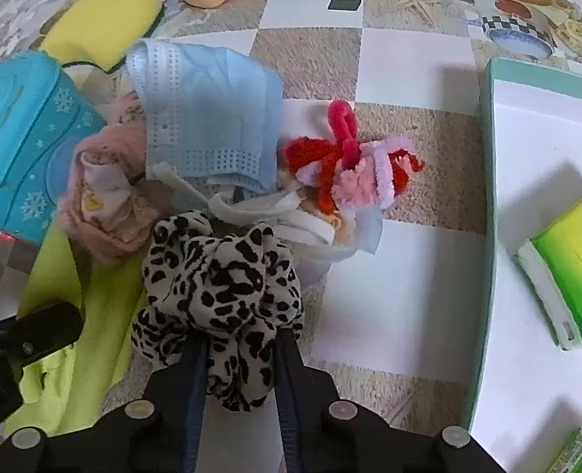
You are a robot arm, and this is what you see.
The surface at x=100, y=228 is it farther from camera than the leopard-print scrunchie near x=223, y=280? Answer yes or no.
Yes
camera to the surface at x=207, y=319 distance pls
~10.9 cm
Is the surface at x=379, y=398 farther from the camera than the surface at x=444, y=44? Answer yes or no.
No
Find the depth of the surface at x=51, y=182.
~13.5 cm
If I'm looking through this camera, how far away is the surface at x=21, y=280?
~18.4 cm
If I'm looking through this camera, how far away is the surface at x=98, y=454?
~5.8 cm
Estimate, in the real 3D scene, the distance from the leopard-print scrunchie near x=223, y=280 to the surface at x=444, y=44.
~17.9 cm
